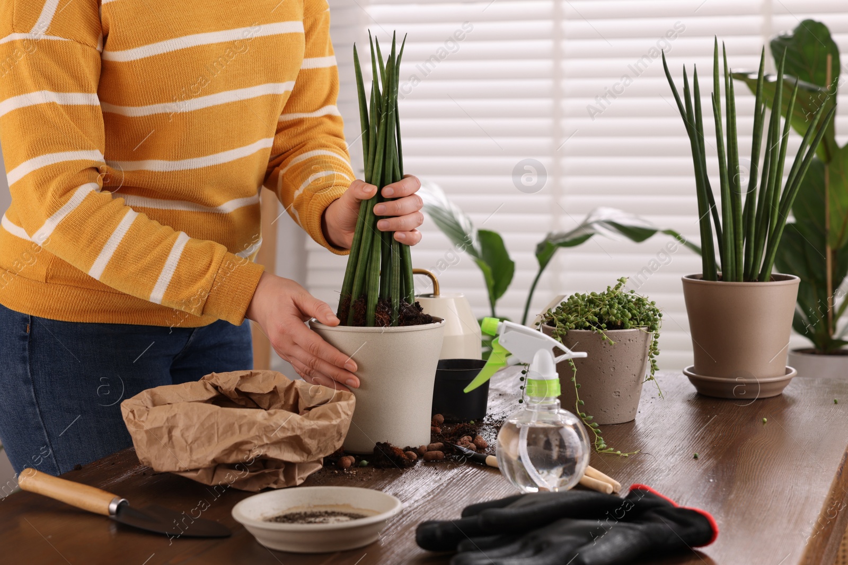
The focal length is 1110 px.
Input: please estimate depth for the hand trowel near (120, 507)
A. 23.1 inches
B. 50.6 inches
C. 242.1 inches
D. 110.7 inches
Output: B
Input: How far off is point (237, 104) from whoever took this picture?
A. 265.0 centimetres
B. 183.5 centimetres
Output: B
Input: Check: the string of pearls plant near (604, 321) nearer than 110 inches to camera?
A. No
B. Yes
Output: B
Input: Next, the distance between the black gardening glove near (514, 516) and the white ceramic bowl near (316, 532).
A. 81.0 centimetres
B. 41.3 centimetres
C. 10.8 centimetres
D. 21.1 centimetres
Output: D
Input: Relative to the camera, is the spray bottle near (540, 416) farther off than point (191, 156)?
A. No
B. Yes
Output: A
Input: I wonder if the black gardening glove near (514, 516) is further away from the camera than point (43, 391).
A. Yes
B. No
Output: B
